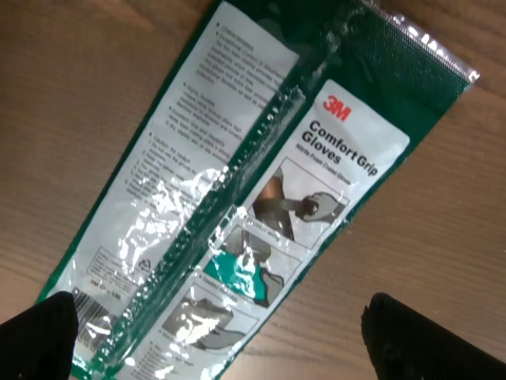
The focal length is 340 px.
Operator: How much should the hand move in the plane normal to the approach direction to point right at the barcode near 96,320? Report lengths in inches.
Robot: Left: 3.1 in / down: 4.0 in
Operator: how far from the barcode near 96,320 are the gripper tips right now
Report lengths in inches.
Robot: 6.3 in
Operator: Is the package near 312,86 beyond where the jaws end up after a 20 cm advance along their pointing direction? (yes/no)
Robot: No
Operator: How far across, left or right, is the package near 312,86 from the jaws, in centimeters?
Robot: Right: 5.0 cm
